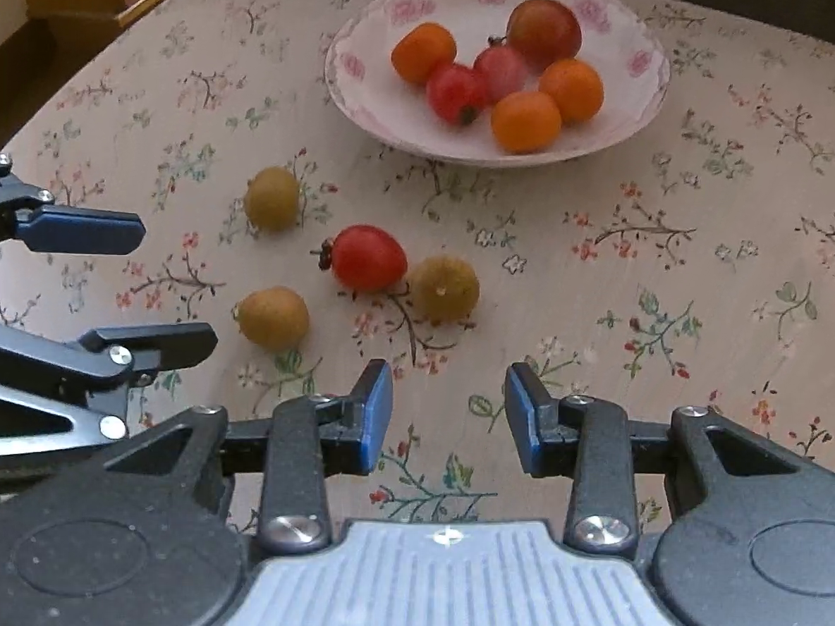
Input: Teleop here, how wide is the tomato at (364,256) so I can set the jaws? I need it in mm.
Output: ~30 millimeters
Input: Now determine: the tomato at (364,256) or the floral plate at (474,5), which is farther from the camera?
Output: The floral plate
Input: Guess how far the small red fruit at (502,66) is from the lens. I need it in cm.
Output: ~25.5 centimeters
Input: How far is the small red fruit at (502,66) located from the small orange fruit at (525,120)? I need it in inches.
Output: ~1.7 inches
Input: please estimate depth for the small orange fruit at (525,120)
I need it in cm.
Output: ~23.0 centimeters
